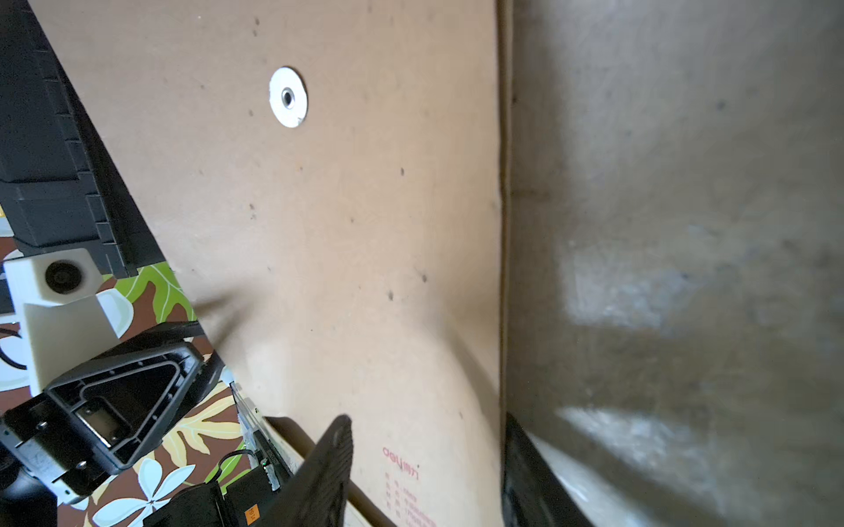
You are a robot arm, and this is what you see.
**how far sideways is the round white fastener near (x=288, y=97) from the tool tip**
left: 5.8 cm

**Robot, how far forward along the gripper's axis is the round white fastener near (x=288, y=97) from your fingertips?**
8.0 cm

